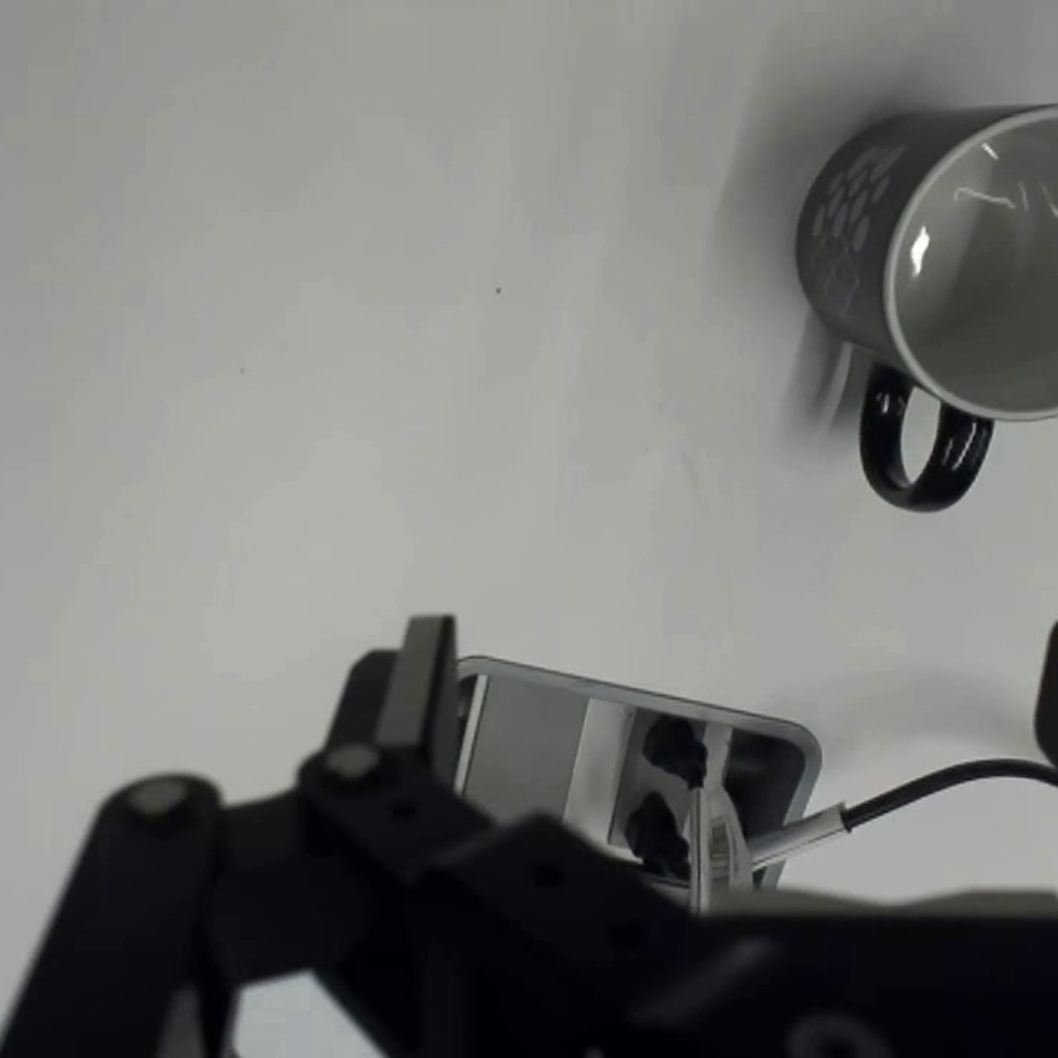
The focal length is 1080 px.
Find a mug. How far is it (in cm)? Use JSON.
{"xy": [998, 218], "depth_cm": 37.5}
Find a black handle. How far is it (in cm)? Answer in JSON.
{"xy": [960, 450], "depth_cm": 33.2}
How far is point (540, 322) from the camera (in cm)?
39.1
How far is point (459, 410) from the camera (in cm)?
40.1
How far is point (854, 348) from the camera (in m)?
0.395
